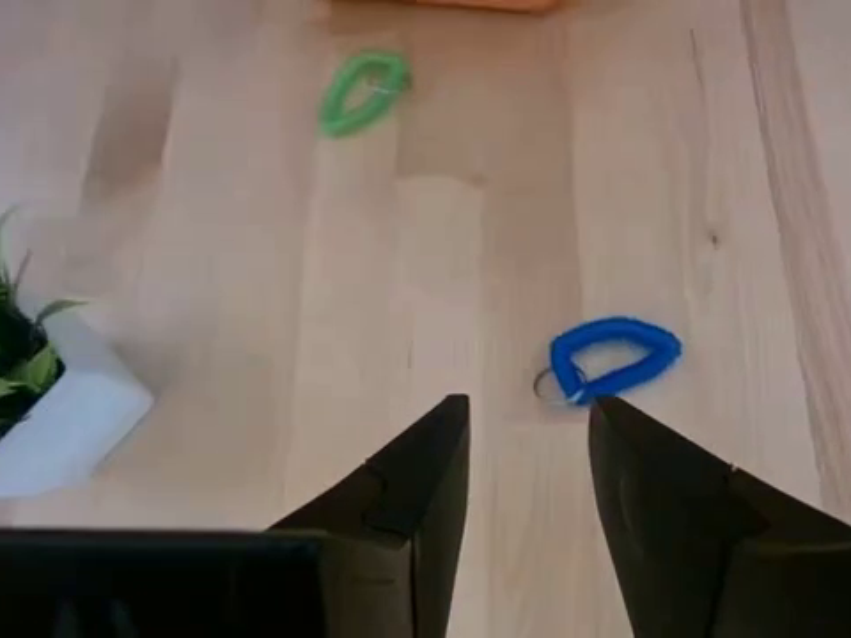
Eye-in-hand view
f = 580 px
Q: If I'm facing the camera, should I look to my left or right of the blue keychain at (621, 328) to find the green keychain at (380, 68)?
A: right
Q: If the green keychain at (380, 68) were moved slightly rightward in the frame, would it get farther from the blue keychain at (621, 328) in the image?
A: no
